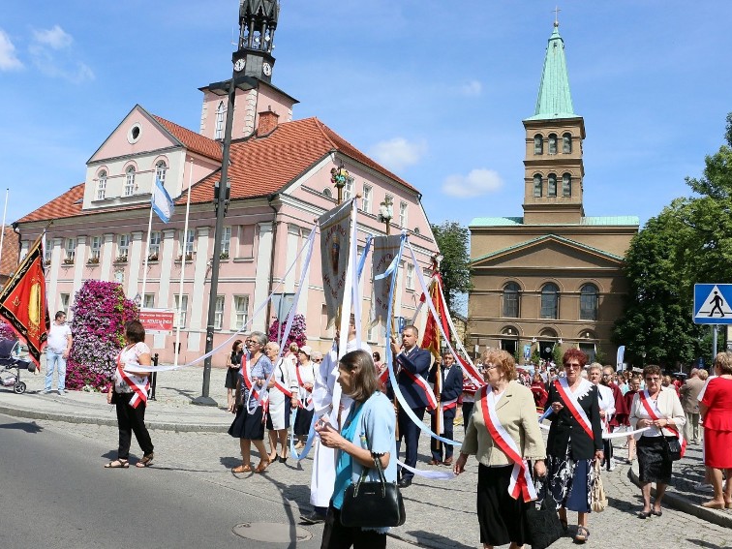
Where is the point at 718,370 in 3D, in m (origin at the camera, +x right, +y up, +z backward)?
(4.75, -1.29, -9.20)

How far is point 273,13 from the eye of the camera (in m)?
49.7

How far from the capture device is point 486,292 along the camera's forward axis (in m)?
68.5

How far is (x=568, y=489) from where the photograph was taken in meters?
6.99

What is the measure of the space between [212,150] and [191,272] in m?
9.48

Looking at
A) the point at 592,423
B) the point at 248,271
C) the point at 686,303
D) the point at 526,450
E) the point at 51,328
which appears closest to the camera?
the point at 526,450

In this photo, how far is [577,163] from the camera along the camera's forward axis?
236 feet

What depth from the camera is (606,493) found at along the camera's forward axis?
32.7ft

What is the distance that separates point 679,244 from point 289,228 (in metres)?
21.1

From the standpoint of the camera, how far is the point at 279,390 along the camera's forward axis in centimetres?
1020

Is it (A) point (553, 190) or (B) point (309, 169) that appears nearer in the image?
(B) point (309, 169)

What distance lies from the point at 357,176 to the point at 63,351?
24.9m

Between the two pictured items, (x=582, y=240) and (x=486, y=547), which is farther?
(x=582, y=240)

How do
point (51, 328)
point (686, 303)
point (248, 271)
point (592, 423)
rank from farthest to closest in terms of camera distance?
point (686, 303)
point (248, 271)
point (51, 328)
point (592, 423)

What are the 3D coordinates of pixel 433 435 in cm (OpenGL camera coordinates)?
(79, -188, -791)

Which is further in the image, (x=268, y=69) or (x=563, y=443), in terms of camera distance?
(x=268, y=69)

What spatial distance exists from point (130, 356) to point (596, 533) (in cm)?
600

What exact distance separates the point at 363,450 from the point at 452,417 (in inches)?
334

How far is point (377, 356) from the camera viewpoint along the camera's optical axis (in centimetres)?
1343

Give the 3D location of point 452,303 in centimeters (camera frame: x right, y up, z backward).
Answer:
(811, -272, -6345)

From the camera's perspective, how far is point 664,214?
40632 millimetres

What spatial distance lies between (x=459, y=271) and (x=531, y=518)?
58.1 m

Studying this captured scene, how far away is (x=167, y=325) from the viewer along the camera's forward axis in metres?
18.6
